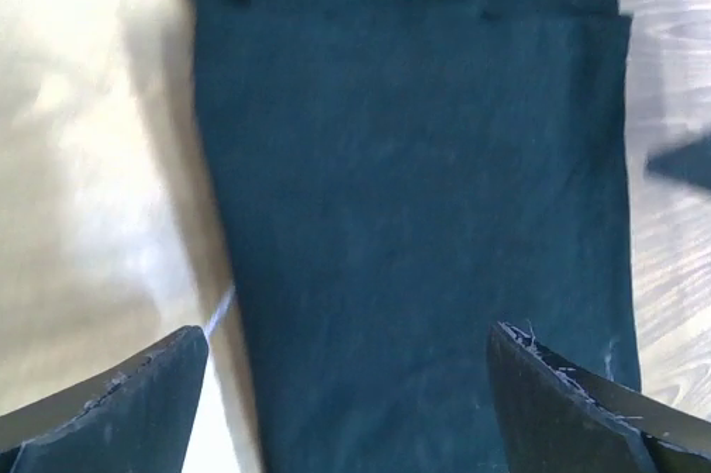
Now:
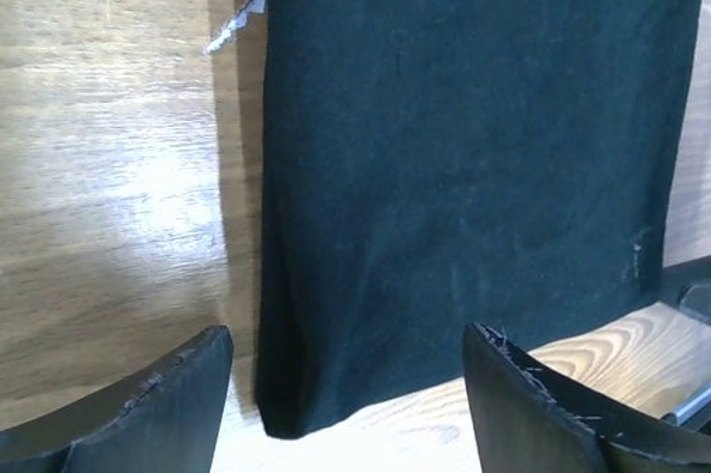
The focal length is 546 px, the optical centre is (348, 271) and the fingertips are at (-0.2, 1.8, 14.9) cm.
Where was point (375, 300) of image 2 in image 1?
out of view
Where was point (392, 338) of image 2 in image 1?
out of view
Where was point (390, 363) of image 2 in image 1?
out of view
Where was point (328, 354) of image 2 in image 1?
out of view
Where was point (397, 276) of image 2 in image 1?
[368, 461]
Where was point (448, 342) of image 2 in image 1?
out of view
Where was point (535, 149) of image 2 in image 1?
[479, 324]
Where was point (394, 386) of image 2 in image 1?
out of view
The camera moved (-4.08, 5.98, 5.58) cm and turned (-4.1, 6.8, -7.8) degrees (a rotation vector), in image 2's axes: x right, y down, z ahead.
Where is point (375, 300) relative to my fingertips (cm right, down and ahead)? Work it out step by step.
In image 1: out of view, so can't triangulate
Depth ≈ 17.2 cm
Right of the camera = (x - centre x) * depth / focal length = (375 - 348) * 17.2 / 546 = 0.9 cm
Down from the camera = (y - centre y) * depth / focal length = (300 - 271) * 17.2 / 546 = 0.9 cm
From the fingertips = (right, down, depth) - fingertips = (0.9, 0.9, 17.2) - (-0.2, 1.8, 14.9) = (1.1, -0.9, 2.3) cm
Between the fingers? no
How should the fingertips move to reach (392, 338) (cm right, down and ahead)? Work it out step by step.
In image 1: out of view, so can't triangulate
Depth ≈ 17.9 cm
Right of the camera = (x - centre x) * depth / focal length = (392 - 348) * 17.9 / 546 = 1.4 cm
Down from the camera = (y - centre y) * depth / focal length = (338 - 271) * 17.9 / 546 = 2.2 cm
From the fingertips = (right, down, depth) - fingertips = (1.4, 2.2, 17.9) - (-0.2, 1.8, 14.9) = (1.6, 0.4, 3.0) cm
Between the fingers? no
